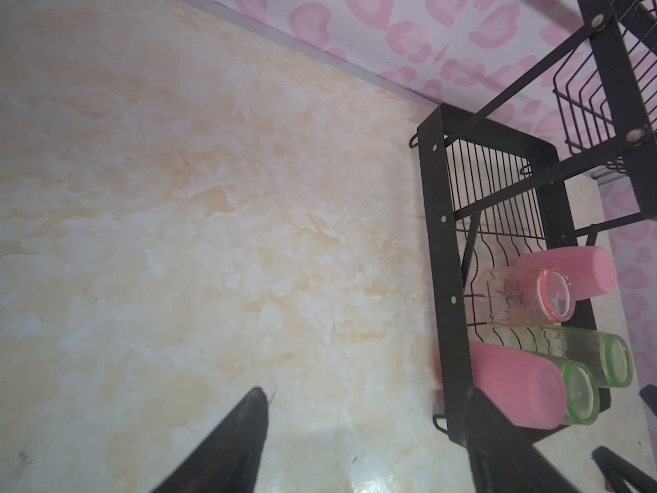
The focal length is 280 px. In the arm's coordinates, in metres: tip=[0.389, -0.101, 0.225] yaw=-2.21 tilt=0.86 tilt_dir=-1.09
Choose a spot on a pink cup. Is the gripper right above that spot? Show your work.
Pink cup: at (520, 378)
Where the gripper would land: (262, 358)
Offset right in the image ≈ 0.224 m
Offset up in the image ≈ -0.019 m
Image right, in the arm's axes = (cos(yaw), sin(yaw)) = (cos(-2.21), sin(-2.21)) = (-0.597, -0.803)
Image up, in the arm's axes = (-sin(yaw), cos(yaw)) = (0.803, -0.597)
Move = offset right · image right + offset up · image up = 0.224 · (-0.597, -0.803) + (-0.019) · (0.803, -0.597) = (-0.149, -0.169) m
New position = tip + move = (0.389, -0.101) + (-0.149, -0.169) = (0.240, -0.270) m
Distance to move = √((-0.149)² + (-0.169)²) = 0.225 m
Lined up (within 0.02 m)? 0.225 ≥ 0.02, so no
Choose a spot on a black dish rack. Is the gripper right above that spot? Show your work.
Black dish rack: at (637, 95)
Where the gripper would land: (262, 358)
Offset right in the image ≈ 0.198 m
Offset up in the image ≈ 0.171 m
Image right, in the arm's axes = (cos(yaw), sin(yaw)) = (cos(-2.21), sin(-2.21)) = (-0.597, -0.803)
Image up, in the arm's axes = (-sin(yaw), cos(yaw)) = (0.803, -0.597)
Move = offset right · image right + offset up · image up = 0.198 · (-0.597, -0.803) + 0.171 · (0.803, -0.597) = (0.019, -0.261) m
New position = tip + move = (0.389, -0.101) + (0.019, -0.261) = (0.408, -0.362) m
Distance to move = √(0.019² + (-0.261)²) = 0.262 m
Lined up (within 0.02 m)? 0.262 ≥ 0.02, so no
